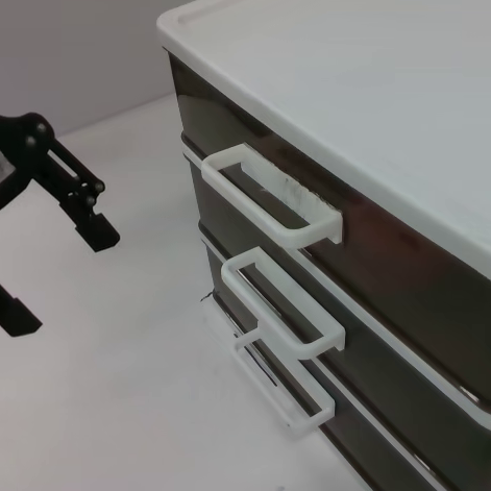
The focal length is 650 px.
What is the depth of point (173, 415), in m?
0.548
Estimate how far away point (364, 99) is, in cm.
35.6
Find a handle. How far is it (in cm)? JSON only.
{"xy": [325, 220], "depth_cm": 35.0}
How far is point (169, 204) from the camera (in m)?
0.764
